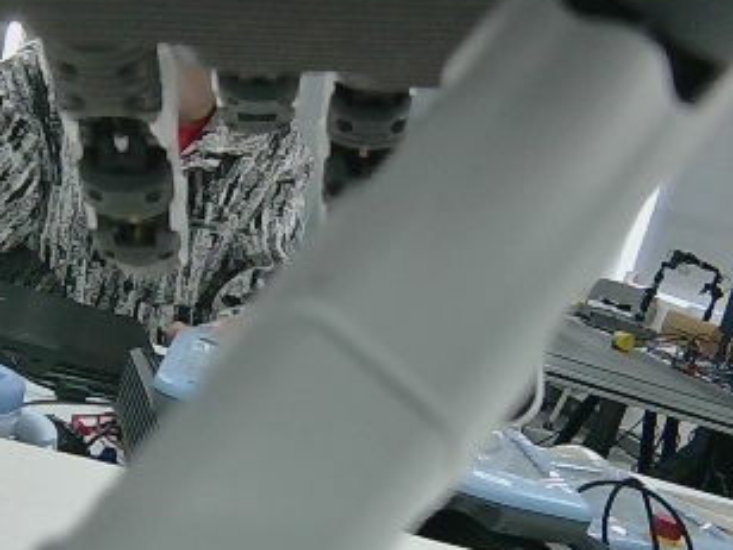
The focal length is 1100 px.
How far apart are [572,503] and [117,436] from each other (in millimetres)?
337

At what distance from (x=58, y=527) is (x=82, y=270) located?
2.996 ft

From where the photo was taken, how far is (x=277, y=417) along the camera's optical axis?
6.6 centimetres

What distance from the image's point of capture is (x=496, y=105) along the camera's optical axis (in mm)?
72

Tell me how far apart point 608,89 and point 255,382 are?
2.9 cm

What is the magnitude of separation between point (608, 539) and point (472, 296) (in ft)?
2.93

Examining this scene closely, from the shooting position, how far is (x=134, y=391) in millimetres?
811

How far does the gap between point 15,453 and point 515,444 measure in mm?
448

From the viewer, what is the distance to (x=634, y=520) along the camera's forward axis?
969 millimetres

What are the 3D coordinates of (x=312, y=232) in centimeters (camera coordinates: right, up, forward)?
(-0.4, 0.3, 7.4)

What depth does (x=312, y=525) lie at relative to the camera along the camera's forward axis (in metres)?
0.07

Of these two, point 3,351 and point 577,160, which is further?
point 3,351

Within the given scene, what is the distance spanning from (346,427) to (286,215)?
1346 millimetres

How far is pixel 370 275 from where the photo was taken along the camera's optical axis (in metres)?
0.07

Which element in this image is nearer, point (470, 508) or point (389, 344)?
point (389, 344)

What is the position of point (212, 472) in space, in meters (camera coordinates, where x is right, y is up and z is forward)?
(-0.009, -0.012, 0.065)

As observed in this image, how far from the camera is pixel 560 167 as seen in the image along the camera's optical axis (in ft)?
0.23

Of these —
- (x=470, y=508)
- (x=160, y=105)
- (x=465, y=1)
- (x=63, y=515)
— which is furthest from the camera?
(x=470, y=508)

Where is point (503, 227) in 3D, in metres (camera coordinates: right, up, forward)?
(0.008, 0.003, 0.069)

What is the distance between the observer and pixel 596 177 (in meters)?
0.07

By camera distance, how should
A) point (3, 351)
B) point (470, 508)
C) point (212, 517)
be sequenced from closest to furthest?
point (212, 517), point (470, 508), point (3, 351)

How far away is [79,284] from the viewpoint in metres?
1.31
